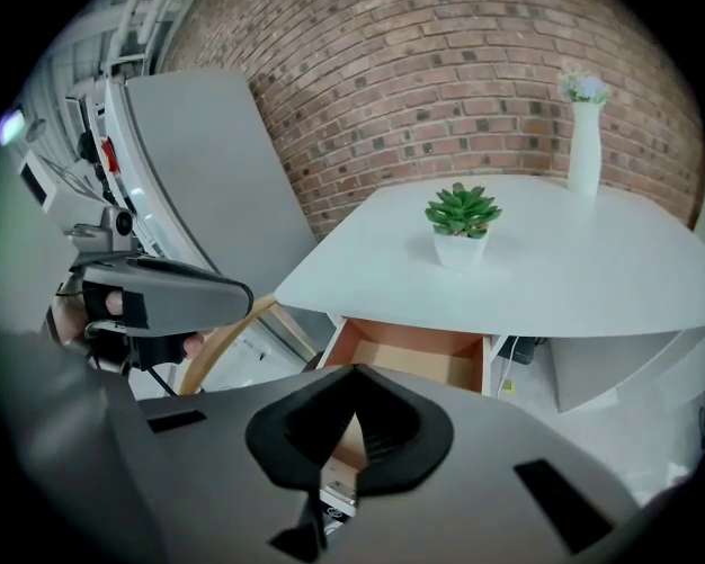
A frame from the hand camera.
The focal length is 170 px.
The spot at pixel (276, 194) and the spot at pixel (305, 315): which is further from the camera? Tell me briefly.
The spot at pixel (305, 315) is the farther one.
How far into the scene is the spot at pixel (283, 243), counting from the camera? Tell me briefly.
The camera is 72.4cm from the spot at pixel (283, 243).
camera to the spot at pixel (403, 346) longer than camera to the spot at pixel (252, 343)?
no
which one is more distant the spot at pixel (428, 145) or the spot at pixel (350, 263)
Tell me briefly.
My answer is the spot at pixel (428, 145).
Checking: how far is the spot at pixel (350, 263) from the spot at pixel (403, 346)? Tell me briefly.
Around 24.0cm, point to point.
Kindly provide the distance between the spot at pixel (283, 243) and the spot at pixel (252, 343). Tell me briefly.
Around 74.6cm.
